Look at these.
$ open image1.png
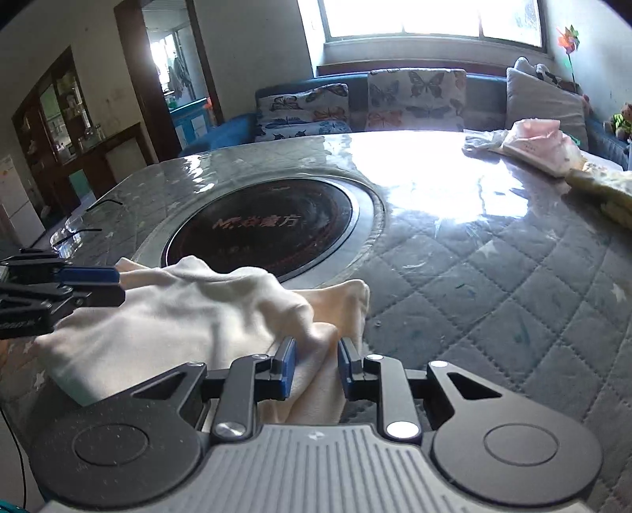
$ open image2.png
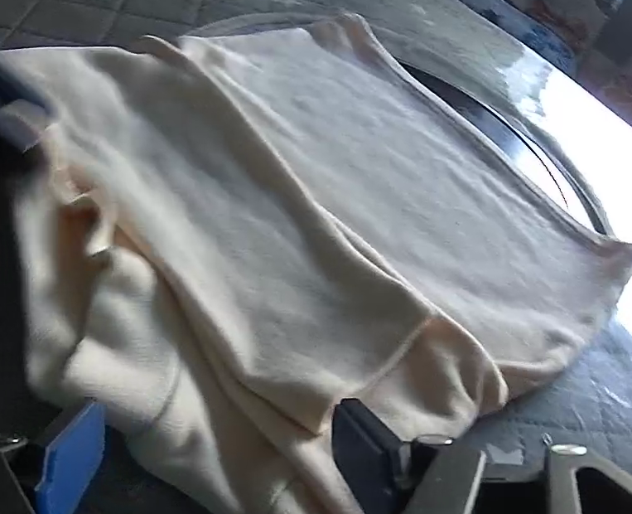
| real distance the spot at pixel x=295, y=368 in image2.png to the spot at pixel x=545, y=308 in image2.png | 167 millimeters. |
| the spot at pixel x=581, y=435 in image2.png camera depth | 263 millimeters. |
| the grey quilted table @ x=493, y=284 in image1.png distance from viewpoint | 201 millimeters. |
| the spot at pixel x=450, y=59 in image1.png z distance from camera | 1732 millimeters. |
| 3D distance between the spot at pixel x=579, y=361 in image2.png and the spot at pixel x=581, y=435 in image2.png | 47 millimeters. |
